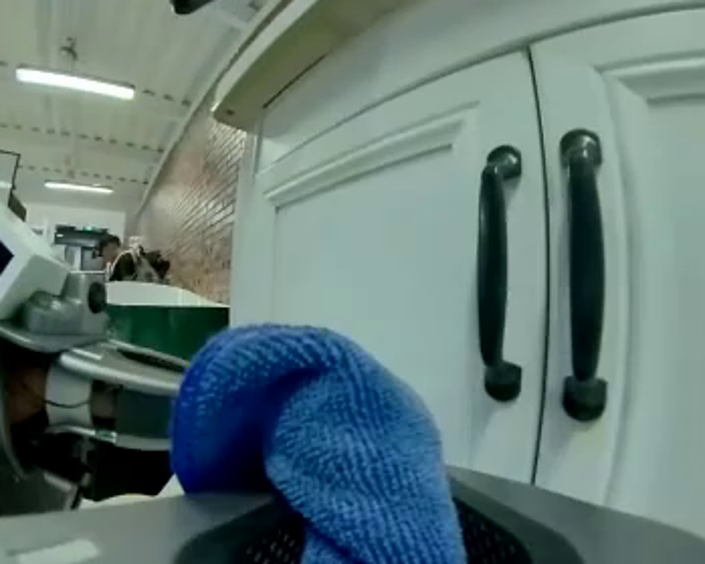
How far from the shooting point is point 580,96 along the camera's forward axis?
0.415 ft

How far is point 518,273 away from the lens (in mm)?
151

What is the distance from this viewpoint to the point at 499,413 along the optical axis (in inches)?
5.89

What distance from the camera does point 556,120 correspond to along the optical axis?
0.449 feet

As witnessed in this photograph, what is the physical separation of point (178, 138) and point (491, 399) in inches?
162.19

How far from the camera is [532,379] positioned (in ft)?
0.455

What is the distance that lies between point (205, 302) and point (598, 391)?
80.25 inches

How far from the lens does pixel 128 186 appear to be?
4816mm

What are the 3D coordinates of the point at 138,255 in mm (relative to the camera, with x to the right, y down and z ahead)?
(-1934, -270, 2519)

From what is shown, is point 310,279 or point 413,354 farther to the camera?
point 310,279

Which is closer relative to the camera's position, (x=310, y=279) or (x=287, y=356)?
(x=287, y=356)

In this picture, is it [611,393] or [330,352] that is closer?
[330,352]

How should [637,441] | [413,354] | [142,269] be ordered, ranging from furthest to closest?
[142,269]
[413,354]
[637,441]

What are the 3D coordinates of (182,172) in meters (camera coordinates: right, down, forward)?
(-1.636, -1.067, 2.751)

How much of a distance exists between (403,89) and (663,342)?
23.7cm

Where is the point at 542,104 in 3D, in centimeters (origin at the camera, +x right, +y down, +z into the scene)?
(10.4, -10.4, 14.3)

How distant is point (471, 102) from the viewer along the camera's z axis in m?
0.176

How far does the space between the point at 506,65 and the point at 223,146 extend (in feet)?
7.035

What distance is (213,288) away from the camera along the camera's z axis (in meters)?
1.810

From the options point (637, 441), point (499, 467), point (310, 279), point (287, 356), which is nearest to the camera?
point (287, 356)

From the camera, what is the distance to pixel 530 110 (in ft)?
0.485

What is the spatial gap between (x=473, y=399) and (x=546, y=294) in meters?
0.075

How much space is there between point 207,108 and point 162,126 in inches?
79.45
